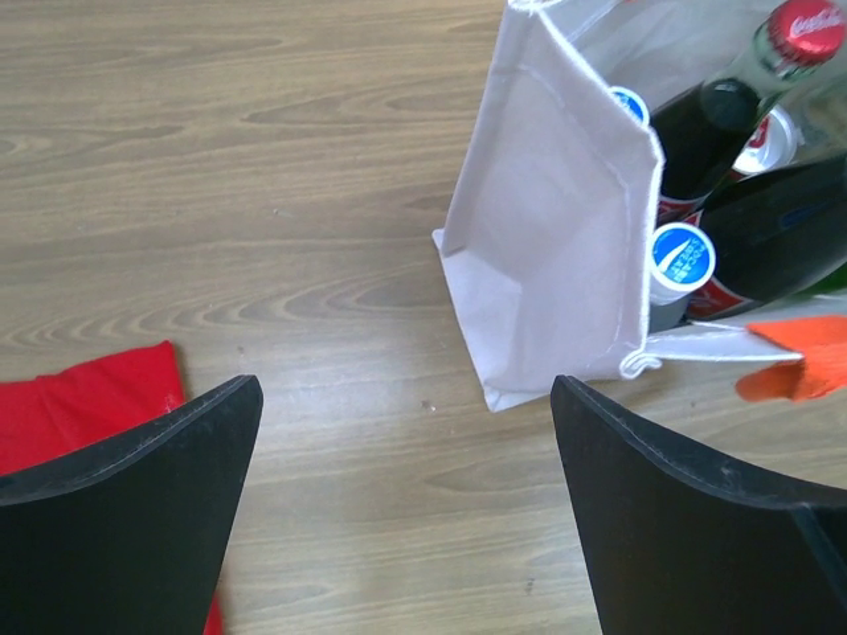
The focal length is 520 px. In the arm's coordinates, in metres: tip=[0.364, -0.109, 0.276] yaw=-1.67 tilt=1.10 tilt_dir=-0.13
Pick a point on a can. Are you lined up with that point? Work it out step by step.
Can: pixel (772, 148)
Where the gripper would land if it went straight down: (399, 422)
Offset right in the picture ≈ 0.221 m
Offset up in the picture ≈ 0.154 m
Picture right, in the arm's axes = (cos(yaw), sin(yaw)) = (cos(-1.67), sin(-1.67)) = (-0.099, -0.995)
Picture up, in the arm's axes = (-sin(yaw), cos(yaw)) = (0.995, -0.099)
Move = offset right × picture right + offset up × picture up = 0.221 × (-0.099, -0.995) + 0.154 × (0.995, -0.099) = (0.131, -0.235) m
Goal = tip + move = (0.364, -0.109) + (0.131, -0.235) = (0.495, -0.344) m
Length of the move = √(0.131² + (-0.235)²) = 0.269 m
Lined up (within 0.02 m)? 0.269 ≥ 0.02, so no
